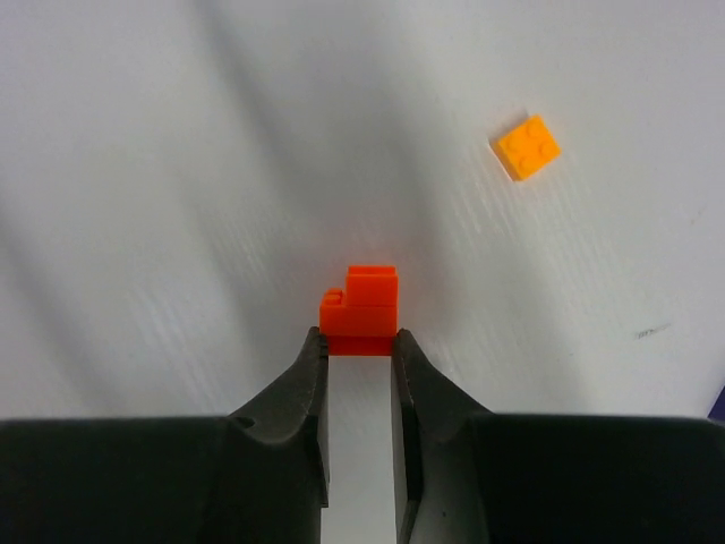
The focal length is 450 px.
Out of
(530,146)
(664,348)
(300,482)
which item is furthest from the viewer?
(664,348)

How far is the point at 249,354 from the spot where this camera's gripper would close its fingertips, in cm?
4.5

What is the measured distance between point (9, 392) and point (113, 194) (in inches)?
3.39

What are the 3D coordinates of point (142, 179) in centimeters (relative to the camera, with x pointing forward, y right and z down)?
(15.3, -7.8, -3.3)

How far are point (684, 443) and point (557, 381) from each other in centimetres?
14.7

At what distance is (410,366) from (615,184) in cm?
10.5

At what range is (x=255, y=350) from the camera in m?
0.164

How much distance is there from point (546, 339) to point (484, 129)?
8.0 centimetres

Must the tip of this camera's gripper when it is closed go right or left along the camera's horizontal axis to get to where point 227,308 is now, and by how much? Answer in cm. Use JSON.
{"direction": "left", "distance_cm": 4.9}

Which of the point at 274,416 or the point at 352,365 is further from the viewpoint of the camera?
the point at 352,365

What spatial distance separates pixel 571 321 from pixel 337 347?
0.089 metres

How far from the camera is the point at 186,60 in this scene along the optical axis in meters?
0.147

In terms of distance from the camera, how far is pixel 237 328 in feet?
0.534

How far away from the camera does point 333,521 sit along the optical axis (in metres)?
0.177

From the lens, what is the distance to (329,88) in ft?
0.489

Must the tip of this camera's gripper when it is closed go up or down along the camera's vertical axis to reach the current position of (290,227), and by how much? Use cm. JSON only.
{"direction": "up", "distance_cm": 4.0}

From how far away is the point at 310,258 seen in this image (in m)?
0.159

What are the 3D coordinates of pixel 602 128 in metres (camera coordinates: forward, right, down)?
(0.153, 0.081, -0.051)

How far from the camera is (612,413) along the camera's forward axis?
17.2 cm

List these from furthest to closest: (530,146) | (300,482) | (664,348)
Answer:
(664,348) > (530,146) > (300,482)

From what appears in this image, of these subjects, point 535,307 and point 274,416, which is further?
point 535,307

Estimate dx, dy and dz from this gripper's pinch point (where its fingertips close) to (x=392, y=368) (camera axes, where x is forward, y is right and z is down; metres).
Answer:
(-0.007, 0.010, 0.007)

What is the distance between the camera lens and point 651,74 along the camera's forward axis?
150 millimetres

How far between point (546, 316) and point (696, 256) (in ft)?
0.193

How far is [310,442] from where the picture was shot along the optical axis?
0.091 meters

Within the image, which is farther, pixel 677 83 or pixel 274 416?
pixel 677 83

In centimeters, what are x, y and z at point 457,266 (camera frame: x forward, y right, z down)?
(16.0, 3.2, -0.3)
